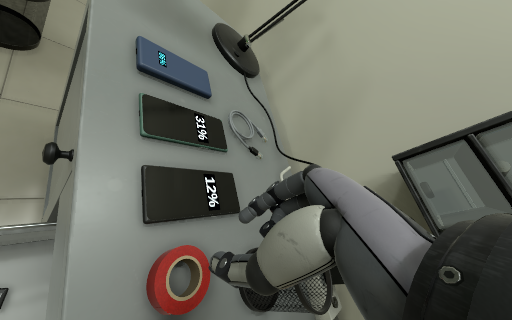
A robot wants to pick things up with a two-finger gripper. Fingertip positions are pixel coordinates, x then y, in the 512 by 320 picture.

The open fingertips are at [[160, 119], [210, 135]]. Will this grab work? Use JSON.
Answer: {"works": false, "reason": "too_narrow"}

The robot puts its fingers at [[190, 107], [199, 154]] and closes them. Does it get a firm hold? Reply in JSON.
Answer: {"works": true}

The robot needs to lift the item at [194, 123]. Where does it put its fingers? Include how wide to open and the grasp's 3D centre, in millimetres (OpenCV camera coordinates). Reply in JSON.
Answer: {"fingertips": [[184, 105], [191, 152]], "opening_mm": 90, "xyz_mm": [-109, -51, 315]}

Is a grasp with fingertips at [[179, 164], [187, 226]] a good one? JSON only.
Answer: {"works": true}

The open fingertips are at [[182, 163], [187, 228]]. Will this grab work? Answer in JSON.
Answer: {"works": true}

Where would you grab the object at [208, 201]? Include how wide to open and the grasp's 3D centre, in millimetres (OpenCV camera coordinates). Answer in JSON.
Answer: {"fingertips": [[199, 166], [206, 224]], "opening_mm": 87, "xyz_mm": [-77, 49, 284]}

